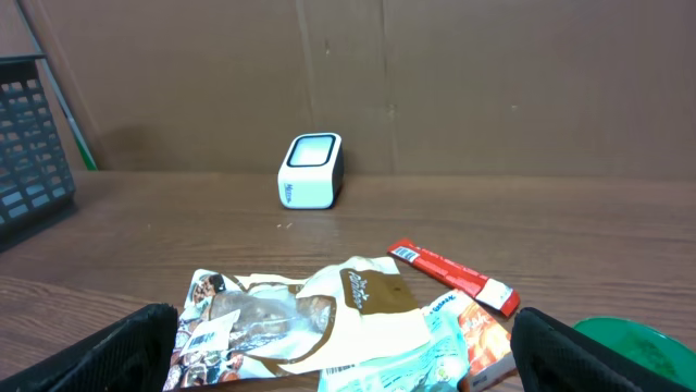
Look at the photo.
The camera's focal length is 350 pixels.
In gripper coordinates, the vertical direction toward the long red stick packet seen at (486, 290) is down.
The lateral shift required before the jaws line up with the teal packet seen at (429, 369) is 0.06 m to the right.
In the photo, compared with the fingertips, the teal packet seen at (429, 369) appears lower.
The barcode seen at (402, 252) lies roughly 0.34 m from the fingertips.
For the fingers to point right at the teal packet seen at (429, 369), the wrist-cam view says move down.
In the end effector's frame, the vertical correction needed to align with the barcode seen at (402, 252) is 0.17 m down.
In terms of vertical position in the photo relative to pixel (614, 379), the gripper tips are further up.
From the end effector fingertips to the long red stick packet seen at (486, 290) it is 0.29 m.
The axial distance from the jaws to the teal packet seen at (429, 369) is 0.10 m.
